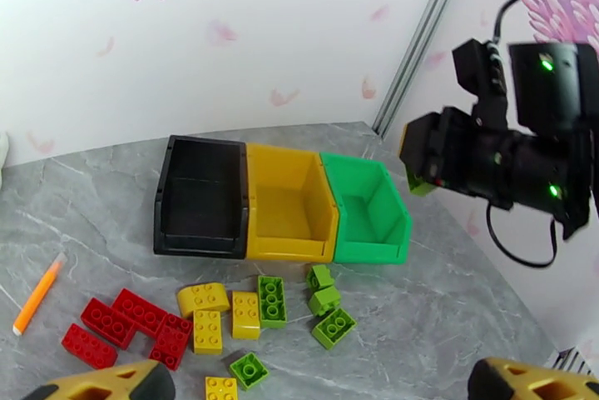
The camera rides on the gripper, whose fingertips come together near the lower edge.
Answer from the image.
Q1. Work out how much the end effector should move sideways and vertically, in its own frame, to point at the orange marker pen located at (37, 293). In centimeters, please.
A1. You'd move 35.1 cm to the left and 14.5 cm down.

